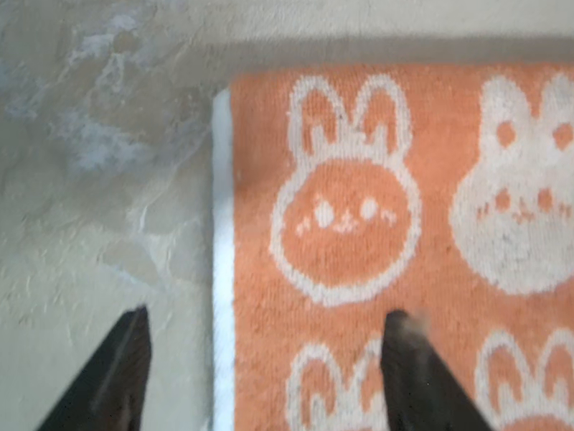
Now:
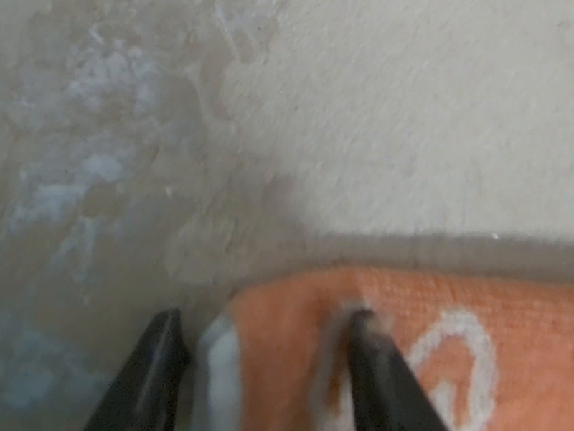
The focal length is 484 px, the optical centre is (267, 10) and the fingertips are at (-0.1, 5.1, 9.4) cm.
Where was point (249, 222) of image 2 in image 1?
[220, 46]
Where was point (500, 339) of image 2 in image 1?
[407, 88]
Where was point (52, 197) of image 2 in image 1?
[93, 43]
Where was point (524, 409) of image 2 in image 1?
[430, 135]
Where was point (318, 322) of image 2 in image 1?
[277, 99]
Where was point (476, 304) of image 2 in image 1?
[387, 70]
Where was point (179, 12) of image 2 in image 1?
out of view
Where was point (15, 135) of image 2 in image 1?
[66, 8]
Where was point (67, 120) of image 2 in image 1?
out of view
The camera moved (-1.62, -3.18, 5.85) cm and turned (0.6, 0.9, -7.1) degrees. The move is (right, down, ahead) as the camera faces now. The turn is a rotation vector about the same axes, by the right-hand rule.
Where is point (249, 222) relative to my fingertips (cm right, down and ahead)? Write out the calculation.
Same point in image 1: (220, 46)
Lens distortion: small
Without the rotation = (220, 46) rotated by (-0.6, -0.9, 7.1) degrees = (208, 45)
Shift in y = 45 - 222 = -177 px
Pixels from centre = 45 - 10 = 35 px
Depth = (focal length × move down - pixels from centre × move ahead) / shift = (484 × (-3.18) - 35 × 5.85) / (-177) = (-1539.12 - 204.75) / (-177) = -1743.87 / (-177) = 9.9 cm
Right of the camera ≈ -0.3 cm
Down from the camera ≈ 4.0 cm
From the fingertips = (right, down, depth) - fingertips = (-0.3, 4.0, 9.9) - (-0.1, 5.1, 9.4) = (-0.2, -1.1, 0.5) cm
Between the fingers? maybe
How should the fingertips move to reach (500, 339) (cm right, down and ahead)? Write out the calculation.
Same point in image 1: (407, 88)
Lens distortion: small
Without the rotation = (407, 88) rotated by (-0.6, -0.9, 7.1) degrees = (388, 109)
Shift in y = 109 - 339 = -230 px
Pixels from centre = 109 - 10 = 99 px
Depth = (focal length × move down - pixels from centre × move ahead) / shift = (484 × (-3.18) - 99 × 5.85) / (-230) = (-1539.12 - 579.15) / (-230) = -2118.27 / (-230) = 9.2 cm
Right of the camera ≈ 4.5 cm
Down from the camera ≈ 5.9 cm
From the fingertips = (right, down, depth) - fingertips = (4.5, 5.9, 9.2) - (-0.1, 5.1, 9.4) = (4.6, 0.8, -0.2) cm
Between the fingers? maybe
